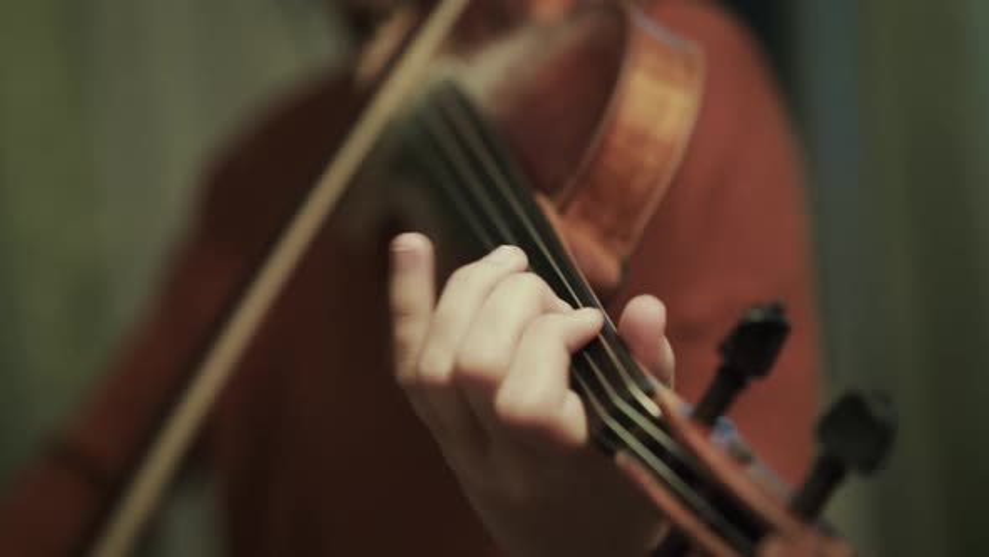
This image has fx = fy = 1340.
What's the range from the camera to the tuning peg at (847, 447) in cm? The tuning peg at (847, 447) appears at a camera distance of 39 cm.
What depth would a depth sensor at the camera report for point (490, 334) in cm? Looking through the camera, point (490, 334) is about 42 cm away.
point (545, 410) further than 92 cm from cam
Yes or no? no
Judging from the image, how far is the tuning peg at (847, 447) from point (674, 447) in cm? Taking depth into account, the tuning peg at (847, 447) and point (674, 447) are 6 cm apart.
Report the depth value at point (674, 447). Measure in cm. The camera is separated from point (674, 447) by 42 cm.
